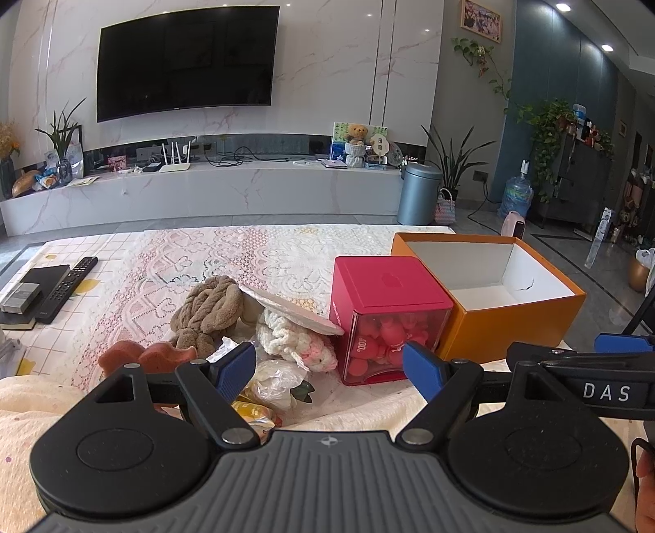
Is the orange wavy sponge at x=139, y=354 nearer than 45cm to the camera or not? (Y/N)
Y.

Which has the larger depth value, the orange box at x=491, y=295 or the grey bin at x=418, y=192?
It would be the grey bin.

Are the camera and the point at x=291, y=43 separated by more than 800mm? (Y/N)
Y.

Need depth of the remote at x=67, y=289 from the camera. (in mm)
Somewhere near 426mm.

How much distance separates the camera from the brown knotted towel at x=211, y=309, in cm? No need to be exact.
Approximately 35cm.

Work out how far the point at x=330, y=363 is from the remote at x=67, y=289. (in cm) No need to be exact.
~52cm

